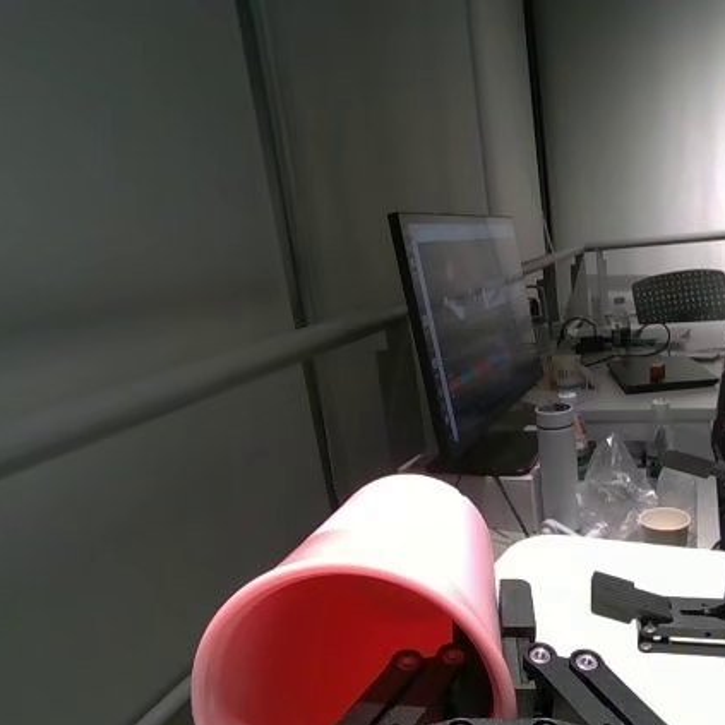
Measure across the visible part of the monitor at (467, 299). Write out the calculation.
Physical size ≈ 36.2 cm
Edges: (450, 217), (493, 422)
Size in the image = √((493 − 450)² + (422 − 217)²) = 209 px
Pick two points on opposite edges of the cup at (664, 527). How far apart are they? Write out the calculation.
Physical size ≈ 6.7 cm
Edges: (640, 527), (688, 527)
Size in the image = 688 − 640 = 48 px
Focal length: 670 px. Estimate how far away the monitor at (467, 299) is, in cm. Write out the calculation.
Depth = focal length × physical size / size in the image = 670 × 36.2 / 209 = 116.0 cm
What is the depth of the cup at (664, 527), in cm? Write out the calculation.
Depth = focal length × physical size / size in the image = 670 × 6.7 / 48 = 93.5 cm
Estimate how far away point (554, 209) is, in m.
3.201
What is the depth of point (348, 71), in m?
1.553
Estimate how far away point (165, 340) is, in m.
1.032
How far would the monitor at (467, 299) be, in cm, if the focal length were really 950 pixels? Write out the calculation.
Depth = focal length × physical size / size in the image = 950 × 36.2 / 209 = 164.5 cm
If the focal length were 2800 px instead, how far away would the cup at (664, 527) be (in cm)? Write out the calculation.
Depth = focal length × physical size / size in the image = 2800 × 6.7 / 48 = 390.8 cm
